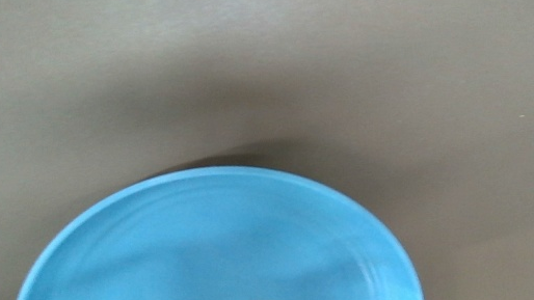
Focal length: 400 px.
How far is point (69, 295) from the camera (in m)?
0.186
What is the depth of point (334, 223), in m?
0.192
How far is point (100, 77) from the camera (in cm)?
16.8
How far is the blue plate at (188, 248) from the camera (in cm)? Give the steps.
Physical span ≈ 17.6 cm
Edges: (19, 296), (416, 275)
Span in pixels = sqrt((416 - 19)^2 + (296 - 275)^2) = 398 px
Distance = focal length * physical span / span in pixels = 400 * 17.6 / 398 = 17.7 cm
